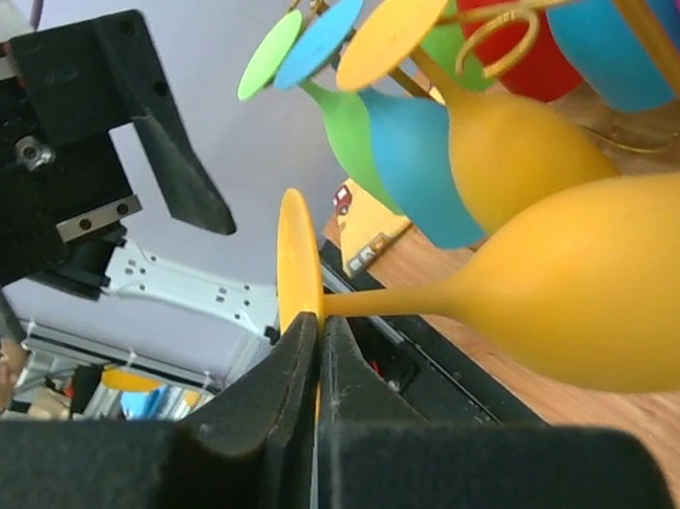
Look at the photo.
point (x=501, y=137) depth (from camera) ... 28cm
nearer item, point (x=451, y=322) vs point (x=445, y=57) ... Point (x=445, y=57)
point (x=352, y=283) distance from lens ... 82cm
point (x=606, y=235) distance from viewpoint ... 17cm
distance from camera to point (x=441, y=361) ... 63cm
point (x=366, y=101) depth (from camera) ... 36cm
